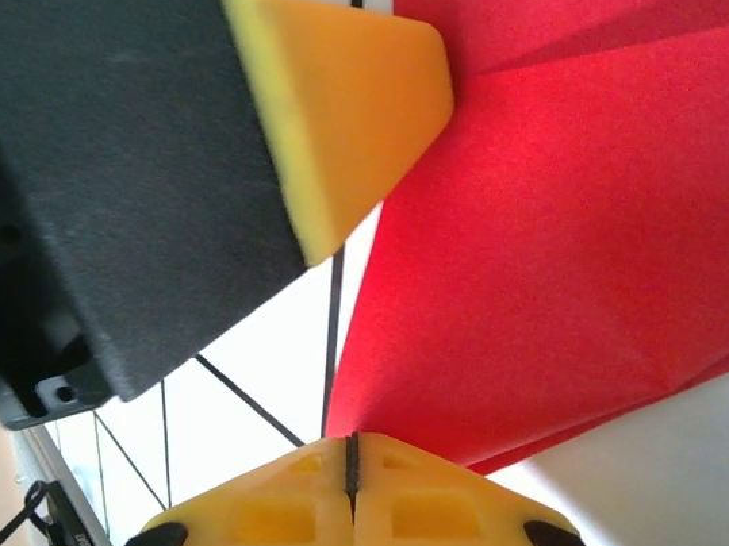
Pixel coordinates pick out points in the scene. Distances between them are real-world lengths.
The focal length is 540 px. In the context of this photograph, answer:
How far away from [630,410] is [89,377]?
81mm

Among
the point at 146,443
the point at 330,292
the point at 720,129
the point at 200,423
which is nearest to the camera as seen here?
the point at 720,129

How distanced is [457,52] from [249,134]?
0.145 ft

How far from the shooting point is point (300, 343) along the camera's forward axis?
0.14 metres

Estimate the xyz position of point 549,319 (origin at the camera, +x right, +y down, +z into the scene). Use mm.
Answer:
(30, 7, 87)

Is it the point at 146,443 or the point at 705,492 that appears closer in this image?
the point at 705,492

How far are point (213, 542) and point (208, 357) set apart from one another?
0.13m

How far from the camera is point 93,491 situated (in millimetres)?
349

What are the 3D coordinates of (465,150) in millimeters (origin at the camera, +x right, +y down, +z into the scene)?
(17, -21, 91)

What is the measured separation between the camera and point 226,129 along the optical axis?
61 millimetres

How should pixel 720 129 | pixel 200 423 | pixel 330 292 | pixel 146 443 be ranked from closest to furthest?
pixel 720 129, pixel 330 292, pixel 200 423, pixel 146 443

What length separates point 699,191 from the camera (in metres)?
0.07

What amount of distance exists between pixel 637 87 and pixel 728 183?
0.054 ft

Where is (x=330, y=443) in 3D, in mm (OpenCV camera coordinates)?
(-6, 28, 86)

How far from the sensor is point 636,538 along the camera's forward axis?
8.4cm

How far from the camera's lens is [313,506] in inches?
2.66

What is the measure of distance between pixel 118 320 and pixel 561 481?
7.5cm

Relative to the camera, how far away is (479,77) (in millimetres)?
87

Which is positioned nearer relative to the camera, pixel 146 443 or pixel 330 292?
pixel 330 292

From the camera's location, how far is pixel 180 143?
0.199ft

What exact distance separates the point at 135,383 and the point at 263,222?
0.03m

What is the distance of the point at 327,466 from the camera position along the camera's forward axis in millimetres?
78
